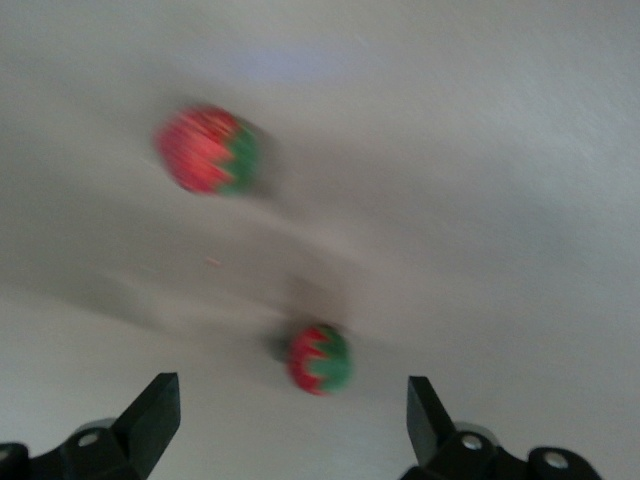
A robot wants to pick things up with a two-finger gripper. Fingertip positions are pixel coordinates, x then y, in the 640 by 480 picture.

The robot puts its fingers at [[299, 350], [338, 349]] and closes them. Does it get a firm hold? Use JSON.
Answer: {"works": false, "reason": "too_narrow"}

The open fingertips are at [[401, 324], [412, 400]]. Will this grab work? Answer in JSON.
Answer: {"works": false, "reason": "misses"}

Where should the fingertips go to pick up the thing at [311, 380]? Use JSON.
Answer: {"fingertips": [[267, 349], [370, 350]]}

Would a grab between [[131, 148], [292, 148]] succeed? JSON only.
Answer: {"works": true}

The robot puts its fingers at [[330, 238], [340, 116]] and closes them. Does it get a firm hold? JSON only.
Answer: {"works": false, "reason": "misses"}

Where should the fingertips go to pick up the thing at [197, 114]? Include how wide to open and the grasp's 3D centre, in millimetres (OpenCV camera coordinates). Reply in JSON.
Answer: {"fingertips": [[207, 75], [215, 207]], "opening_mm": 51, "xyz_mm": [-44, -38, 152]}

